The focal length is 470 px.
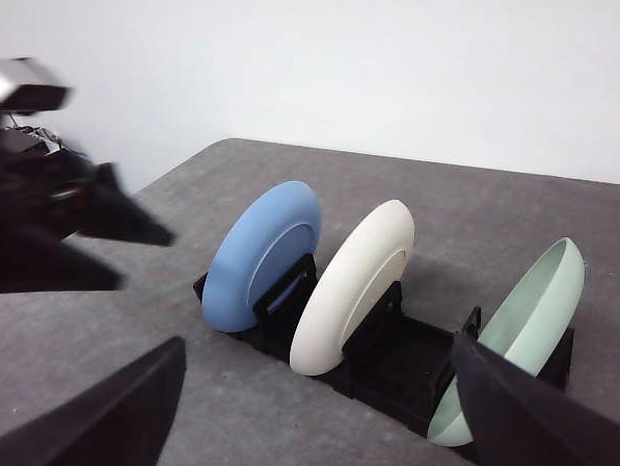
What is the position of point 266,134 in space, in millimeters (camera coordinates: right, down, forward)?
(-100, -226, 1084)

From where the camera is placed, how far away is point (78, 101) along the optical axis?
1.54 metres

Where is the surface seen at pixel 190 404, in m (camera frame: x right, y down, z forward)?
(-0.135, 0.194, 0.535)

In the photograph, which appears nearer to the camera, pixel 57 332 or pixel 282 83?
pixel 57 332

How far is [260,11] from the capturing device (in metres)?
0.89

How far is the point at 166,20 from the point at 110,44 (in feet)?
0.89

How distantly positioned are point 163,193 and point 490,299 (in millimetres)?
701

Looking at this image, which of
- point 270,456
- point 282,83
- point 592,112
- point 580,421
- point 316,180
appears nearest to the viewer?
point 580,421

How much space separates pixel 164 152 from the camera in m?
1.40

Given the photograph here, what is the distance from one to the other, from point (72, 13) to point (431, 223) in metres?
1.13

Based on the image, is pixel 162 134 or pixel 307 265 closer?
pixel 307 265

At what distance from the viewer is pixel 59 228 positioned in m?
0.33

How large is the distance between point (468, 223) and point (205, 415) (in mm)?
440

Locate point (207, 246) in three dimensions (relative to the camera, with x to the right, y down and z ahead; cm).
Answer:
(-17.4, 2.2, 79.9)

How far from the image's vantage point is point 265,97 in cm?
101.4

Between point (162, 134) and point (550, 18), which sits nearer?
point (550, 18)

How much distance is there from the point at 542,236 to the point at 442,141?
0.27 metres

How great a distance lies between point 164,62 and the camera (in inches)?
45.24

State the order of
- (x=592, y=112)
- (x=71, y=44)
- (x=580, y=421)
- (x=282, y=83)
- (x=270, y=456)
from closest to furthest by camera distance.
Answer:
(x=580, y=421), (x=270, y=456), (x=592, y=112), (x=282, y=83), (x=71, y=44)

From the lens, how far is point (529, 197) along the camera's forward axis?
697 mm

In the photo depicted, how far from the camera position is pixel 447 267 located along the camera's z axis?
61.9 cm

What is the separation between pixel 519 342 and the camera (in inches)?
11.65

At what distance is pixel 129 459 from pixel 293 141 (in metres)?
0.98
